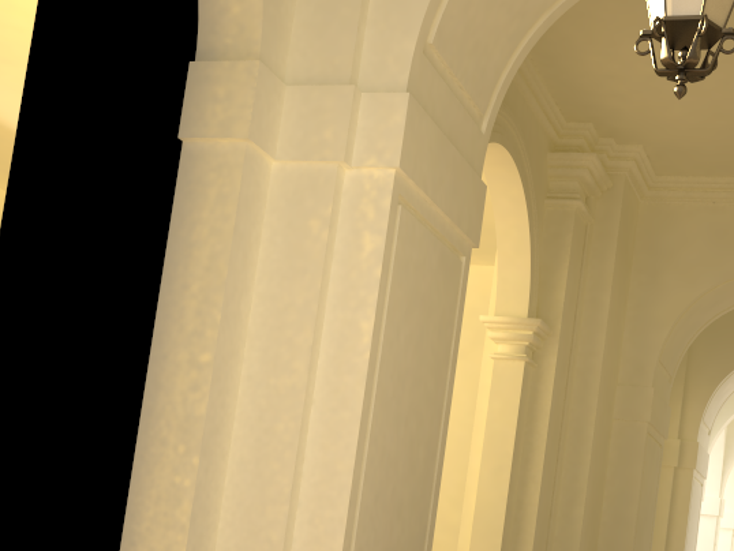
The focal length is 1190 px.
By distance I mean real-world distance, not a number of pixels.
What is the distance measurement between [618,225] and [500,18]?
6758mm

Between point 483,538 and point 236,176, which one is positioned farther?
point 483,538

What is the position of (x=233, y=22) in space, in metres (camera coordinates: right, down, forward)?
(-0.71, -1.34, 6.88)

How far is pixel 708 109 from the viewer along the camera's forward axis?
12.8 m

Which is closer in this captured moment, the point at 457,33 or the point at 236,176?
the point at 236,176

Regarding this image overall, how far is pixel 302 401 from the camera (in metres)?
6.47

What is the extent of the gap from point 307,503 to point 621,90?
762 cm

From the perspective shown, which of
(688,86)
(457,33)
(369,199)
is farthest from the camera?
(688,86)

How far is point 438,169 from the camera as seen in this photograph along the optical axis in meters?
7.25

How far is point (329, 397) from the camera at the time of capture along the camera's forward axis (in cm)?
652

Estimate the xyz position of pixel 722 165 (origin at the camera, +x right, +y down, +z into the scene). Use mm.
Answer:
(4182, -1289, 14200)

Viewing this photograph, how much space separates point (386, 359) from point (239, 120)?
1.49 m

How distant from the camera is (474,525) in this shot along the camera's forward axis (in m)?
12.5

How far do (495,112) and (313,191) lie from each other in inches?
74.0

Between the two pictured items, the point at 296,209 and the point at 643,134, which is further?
the point at 643,134

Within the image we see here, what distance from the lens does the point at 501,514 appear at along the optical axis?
12.5m

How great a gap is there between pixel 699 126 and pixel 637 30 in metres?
2.23

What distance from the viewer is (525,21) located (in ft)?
26.1

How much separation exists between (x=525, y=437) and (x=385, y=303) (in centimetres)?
665

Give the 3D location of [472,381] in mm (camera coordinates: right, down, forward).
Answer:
(1771, 1761, 20048)

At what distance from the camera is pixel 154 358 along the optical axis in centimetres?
653

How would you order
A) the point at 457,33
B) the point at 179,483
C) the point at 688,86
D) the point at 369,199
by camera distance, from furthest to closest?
the point at 688,86, the point at 457,33, the point at 369,199, the point at 179,483

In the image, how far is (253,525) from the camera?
6378 mm
